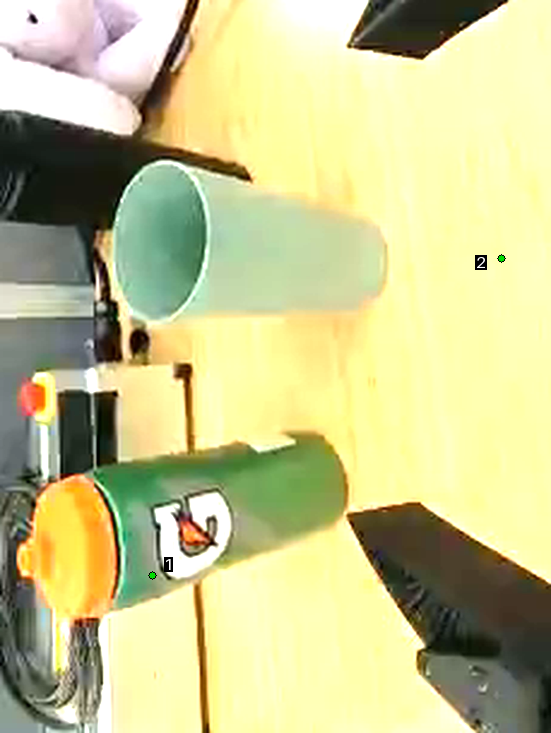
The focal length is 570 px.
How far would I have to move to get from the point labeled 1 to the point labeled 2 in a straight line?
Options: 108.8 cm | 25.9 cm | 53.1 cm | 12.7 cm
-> 25.9 cm
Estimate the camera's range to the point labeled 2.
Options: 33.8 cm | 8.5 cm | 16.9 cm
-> 33.8 cm
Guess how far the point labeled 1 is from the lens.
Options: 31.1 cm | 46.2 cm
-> 31.1 cm
